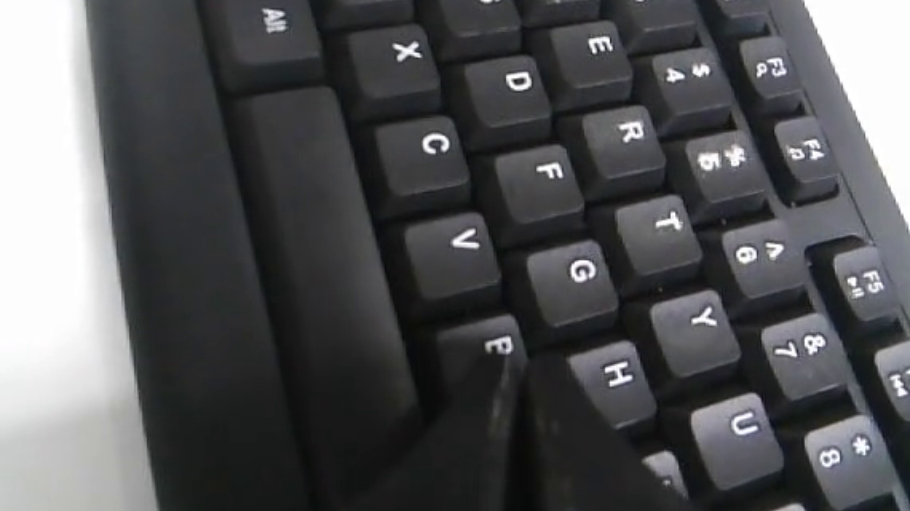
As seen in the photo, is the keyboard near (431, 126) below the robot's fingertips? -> No.
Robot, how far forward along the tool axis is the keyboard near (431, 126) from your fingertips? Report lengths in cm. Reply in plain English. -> The keyboard near (431, 126) lies ahead of the gripper tips, along the gripper axis, by 3.8 cm.
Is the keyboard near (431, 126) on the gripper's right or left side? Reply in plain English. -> In this image, the keyboard near (431, 126) sits on the gripper's left.
